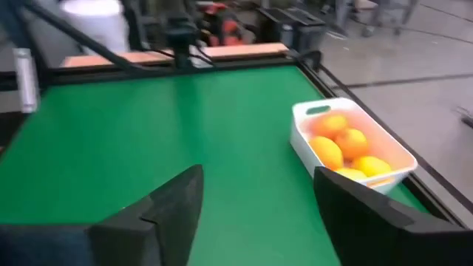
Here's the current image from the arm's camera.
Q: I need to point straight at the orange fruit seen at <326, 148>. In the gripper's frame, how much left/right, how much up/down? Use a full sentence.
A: In the gripper's frame, pointing the fingers straight at the orange fruit seen at <326, 148> calls for a shift of 14.5 cm right and 11.6 cm down.
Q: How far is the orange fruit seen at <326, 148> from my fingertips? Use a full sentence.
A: The distance separating the orange fruit seen at <326, 148> from the fingertips is 34.3 cm.
